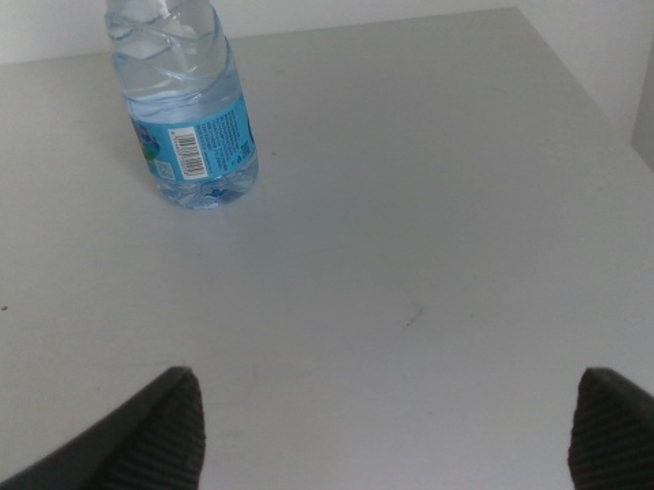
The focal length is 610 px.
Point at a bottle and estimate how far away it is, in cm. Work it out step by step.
Location: (173, 66)
Edges: (128, 112), (239, 81)
Apparent size = sqrt((239 - 128)^2 + (112 - 81)^2) = 115 px
Physical size ≈ 6.4 cm
Distance = focal length * physical size / apparent size = 610 * 6.4 / 115 = 33.9 cm
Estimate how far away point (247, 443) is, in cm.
24.9
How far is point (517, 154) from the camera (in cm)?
40.6
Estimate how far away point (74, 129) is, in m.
0.48
